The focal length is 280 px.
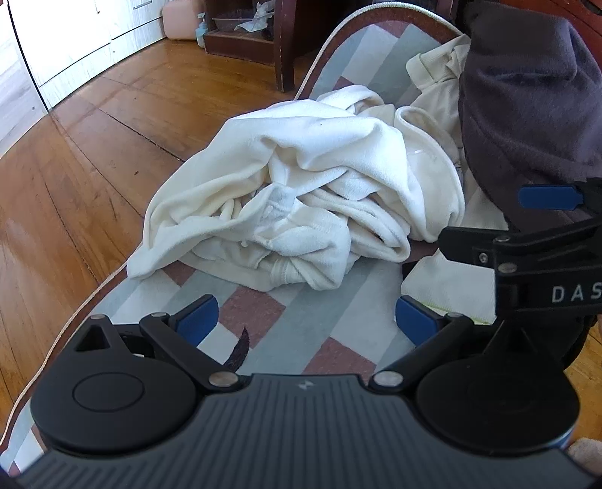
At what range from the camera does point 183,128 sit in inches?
21.02

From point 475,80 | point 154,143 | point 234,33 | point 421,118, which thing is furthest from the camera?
point 234,33

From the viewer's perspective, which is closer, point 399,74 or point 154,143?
point 399,74

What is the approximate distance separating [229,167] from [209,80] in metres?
0.568

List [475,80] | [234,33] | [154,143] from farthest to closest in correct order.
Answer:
1. [234,33]
2. [154,143]
3. [475,80]

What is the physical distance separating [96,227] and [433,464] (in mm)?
540

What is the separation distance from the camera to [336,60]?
16.00 inches

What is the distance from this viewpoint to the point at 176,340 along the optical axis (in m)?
0.073

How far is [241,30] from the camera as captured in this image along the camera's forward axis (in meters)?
0.682

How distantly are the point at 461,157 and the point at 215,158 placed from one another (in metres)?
0.312

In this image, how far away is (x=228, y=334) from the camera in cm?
30.0

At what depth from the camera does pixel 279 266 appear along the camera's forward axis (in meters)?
0.296

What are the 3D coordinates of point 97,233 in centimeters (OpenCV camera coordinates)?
(-36.5, -2.1, 39.2)

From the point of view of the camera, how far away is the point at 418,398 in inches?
1.97

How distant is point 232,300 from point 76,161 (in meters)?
0.576

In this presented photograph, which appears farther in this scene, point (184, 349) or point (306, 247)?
point (306, 247)

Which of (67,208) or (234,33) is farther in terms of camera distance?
(234,33)

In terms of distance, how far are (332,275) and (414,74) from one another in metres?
0.334

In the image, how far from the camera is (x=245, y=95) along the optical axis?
0.603 meters

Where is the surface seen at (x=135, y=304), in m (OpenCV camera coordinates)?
(-0.221, 0.078, 0.310)

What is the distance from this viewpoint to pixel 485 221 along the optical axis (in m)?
0.289

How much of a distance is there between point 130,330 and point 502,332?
0.404 ft

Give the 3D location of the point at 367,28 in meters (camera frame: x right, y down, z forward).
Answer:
(0.100, -0.345, 0.336)
